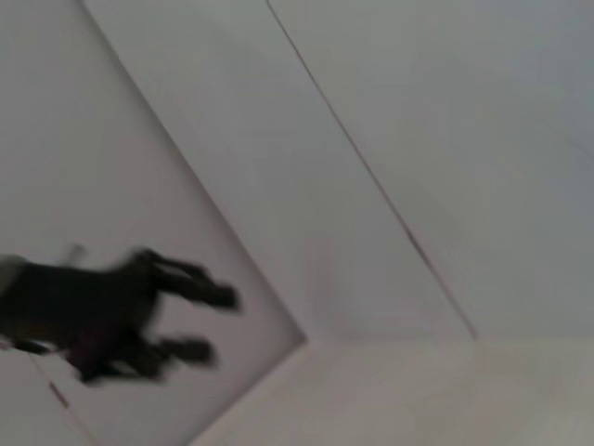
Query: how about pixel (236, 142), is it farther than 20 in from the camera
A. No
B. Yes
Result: B
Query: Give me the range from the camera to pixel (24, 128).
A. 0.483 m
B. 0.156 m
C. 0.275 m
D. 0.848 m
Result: D
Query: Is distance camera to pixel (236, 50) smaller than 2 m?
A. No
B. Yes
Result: B
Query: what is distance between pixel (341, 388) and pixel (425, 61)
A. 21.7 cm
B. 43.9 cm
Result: B
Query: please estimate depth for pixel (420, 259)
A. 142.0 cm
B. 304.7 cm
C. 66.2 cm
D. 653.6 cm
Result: C
